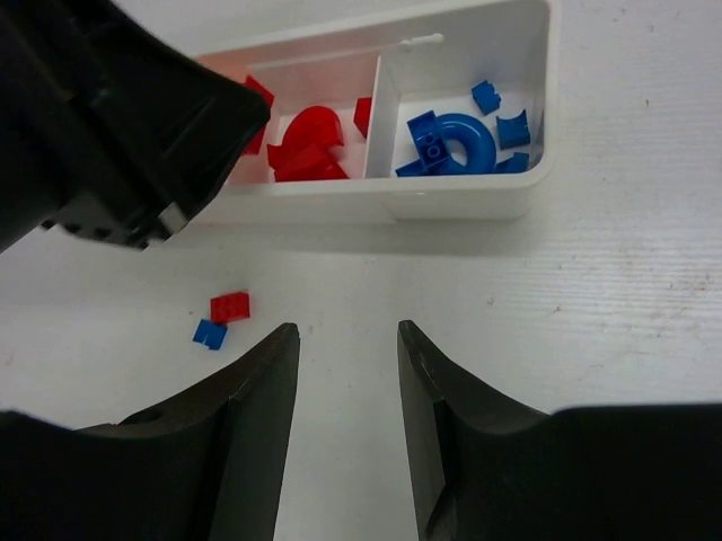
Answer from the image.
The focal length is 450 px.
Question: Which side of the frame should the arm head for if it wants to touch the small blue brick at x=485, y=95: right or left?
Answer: Right

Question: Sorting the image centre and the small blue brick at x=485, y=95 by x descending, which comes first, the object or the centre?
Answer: The object

